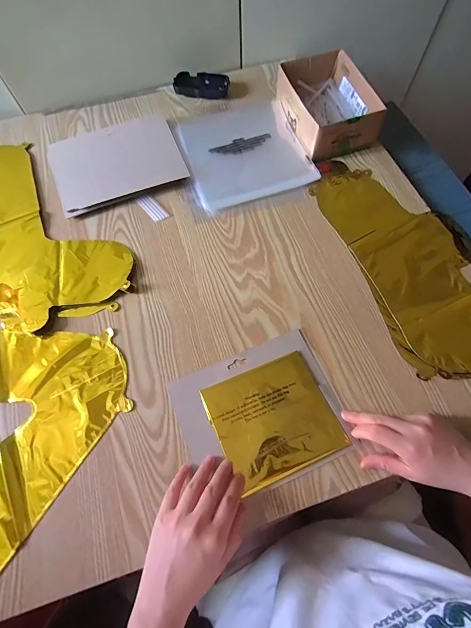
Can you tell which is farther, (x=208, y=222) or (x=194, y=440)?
(x=208, y=222)

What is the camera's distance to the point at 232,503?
341 millimetres

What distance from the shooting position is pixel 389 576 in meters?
0.309

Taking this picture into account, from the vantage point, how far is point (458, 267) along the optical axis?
48.9 cm

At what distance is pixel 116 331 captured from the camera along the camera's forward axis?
46.4cm

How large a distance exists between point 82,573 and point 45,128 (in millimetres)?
742

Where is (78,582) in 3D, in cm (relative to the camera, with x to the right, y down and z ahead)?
(-16.9, 28.9, 34.8)

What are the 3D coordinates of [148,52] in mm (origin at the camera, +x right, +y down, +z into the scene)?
(-175, -526, 651)

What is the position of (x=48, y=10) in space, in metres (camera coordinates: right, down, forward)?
(-0.323, -0.525, 0.560)

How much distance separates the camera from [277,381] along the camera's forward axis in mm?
420

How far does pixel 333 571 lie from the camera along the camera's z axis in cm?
34.0

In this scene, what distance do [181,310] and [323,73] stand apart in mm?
540

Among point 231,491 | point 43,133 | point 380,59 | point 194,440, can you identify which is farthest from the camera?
point 380,59

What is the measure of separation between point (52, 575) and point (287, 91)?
78.1 centimetres

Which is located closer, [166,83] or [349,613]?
[349,613]

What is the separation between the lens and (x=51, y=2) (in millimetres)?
554

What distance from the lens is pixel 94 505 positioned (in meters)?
0.377

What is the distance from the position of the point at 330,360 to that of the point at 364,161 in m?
0.384

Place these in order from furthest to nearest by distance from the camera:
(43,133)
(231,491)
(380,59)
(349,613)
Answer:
(380,59), (43,133), (231,491), (349,613)

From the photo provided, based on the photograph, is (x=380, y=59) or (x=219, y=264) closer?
(x=219, y=264)

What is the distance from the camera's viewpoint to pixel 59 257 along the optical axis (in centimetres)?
51.7

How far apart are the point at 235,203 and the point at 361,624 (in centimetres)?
53.5

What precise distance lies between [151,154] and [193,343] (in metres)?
0.370
